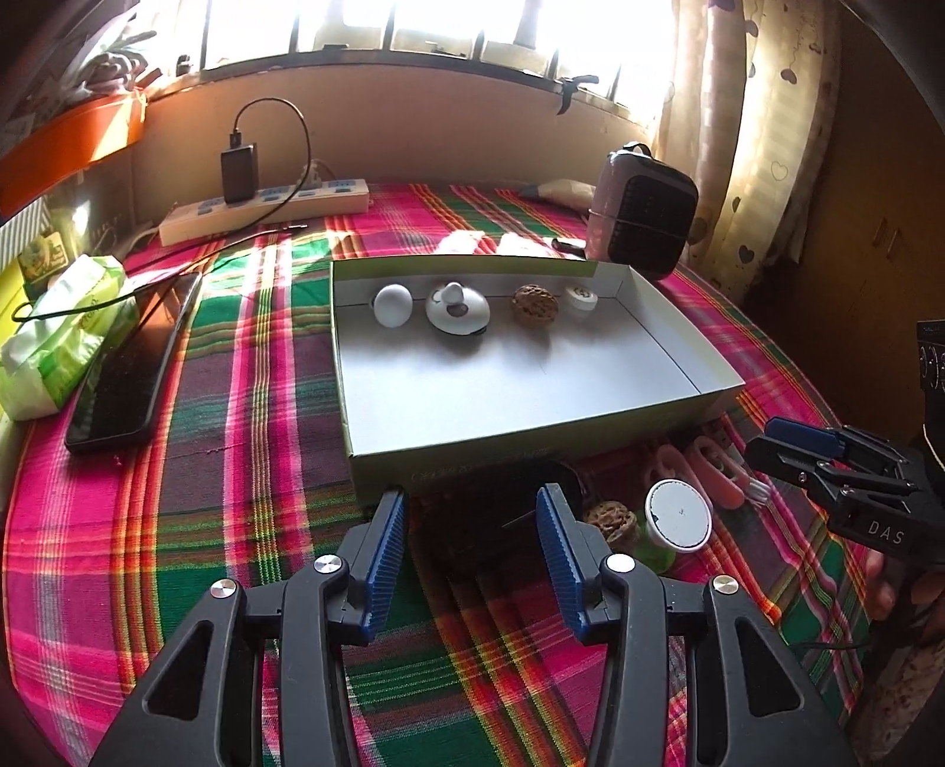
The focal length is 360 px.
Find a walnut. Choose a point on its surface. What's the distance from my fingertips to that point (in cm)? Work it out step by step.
Where the fingertips would meet: pixel (471, 495), depth ≈ 13.1 cm
Walnut: pixel (533, 304), depth ≈ 22.5 cm
Ahead = object depth - fingertip depth = 22.5 - 13.1 = 9.4 cm
Right of the fingertips ≈ 3.9 cm
Down from the fingertips ≈ -9.6 cm
Straight-line distance = √(ahead² + right² + down²) = √(9.4² + 3.9² + (-9.6)²) = 14.0 cm
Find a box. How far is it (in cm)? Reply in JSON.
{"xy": [434, 406], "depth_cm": 18.0}
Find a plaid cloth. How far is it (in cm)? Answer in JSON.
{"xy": [477, 675], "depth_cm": 10.1}
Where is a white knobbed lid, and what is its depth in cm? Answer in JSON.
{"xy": [677, 512], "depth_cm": 12.5}
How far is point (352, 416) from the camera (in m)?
0.17
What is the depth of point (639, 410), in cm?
15.4
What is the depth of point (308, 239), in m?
0.29
